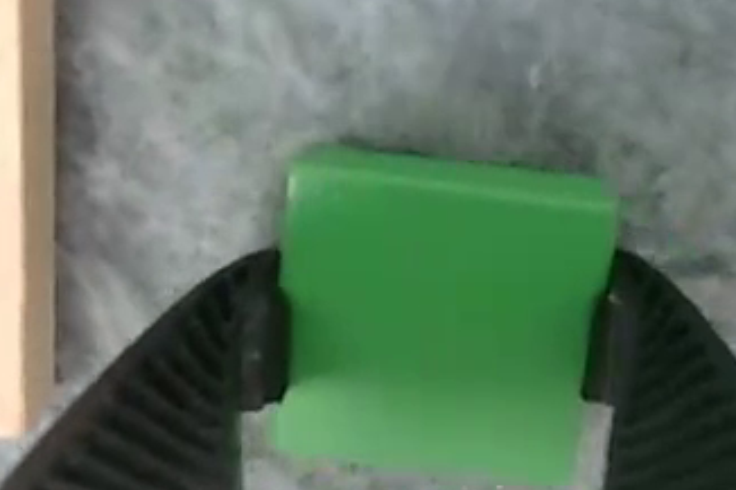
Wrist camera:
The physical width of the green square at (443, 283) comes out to 1.2 inches.
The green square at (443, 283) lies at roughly 4.2 inches from the camera.
